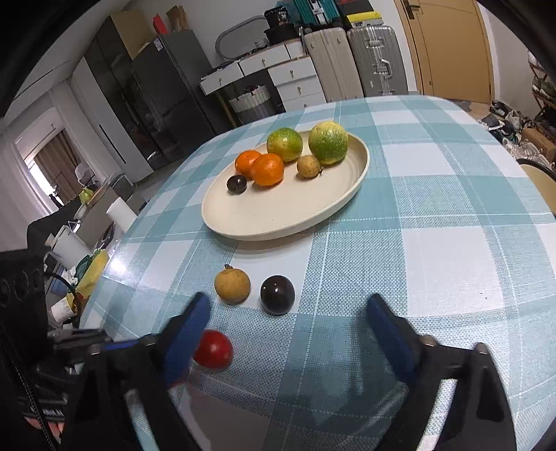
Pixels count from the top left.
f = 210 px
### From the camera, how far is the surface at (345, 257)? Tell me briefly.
Depth: 16.5 centimetres.

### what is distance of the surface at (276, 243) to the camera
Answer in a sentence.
The camera is 20.2 centimetres from the surface at (276, 243).

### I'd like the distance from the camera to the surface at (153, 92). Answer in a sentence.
It's 147.1 centimetres away.

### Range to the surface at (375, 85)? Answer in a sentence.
The depth is 117.5 centimetres.

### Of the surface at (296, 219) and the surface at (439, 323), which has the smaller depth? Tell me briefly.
The surface at (439, 323).

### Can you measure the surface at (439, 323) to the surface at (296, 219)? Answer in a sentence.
They're about 15.5 centimetres apart.

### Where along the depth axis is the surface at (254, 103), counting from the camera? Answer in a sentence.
It's about 151.1 centimetres away.

